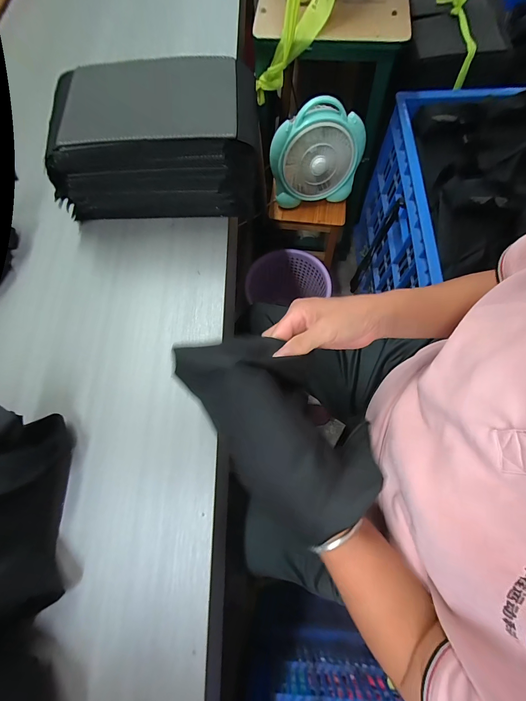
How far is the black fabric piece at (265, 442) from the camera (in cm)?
29.2
